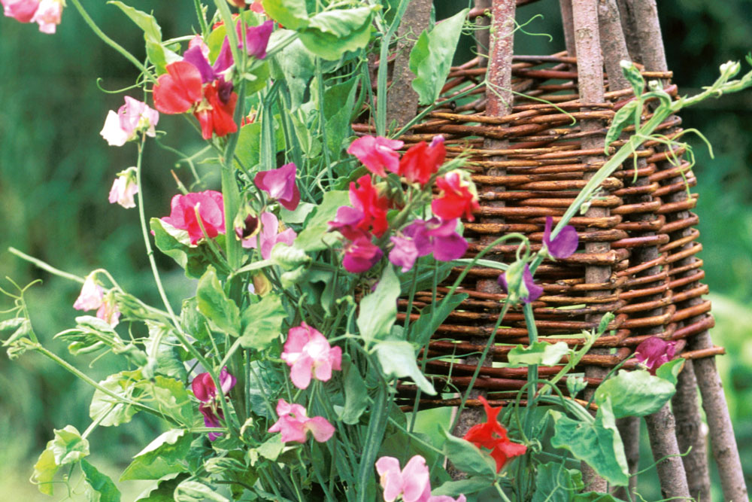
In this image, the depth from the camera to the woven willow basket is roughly 83.4 cm.
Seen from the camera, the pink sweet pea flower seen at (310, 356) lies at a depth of 68.0 cm.
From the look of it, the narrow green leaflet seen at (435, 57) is 75.0 cm from the camera.
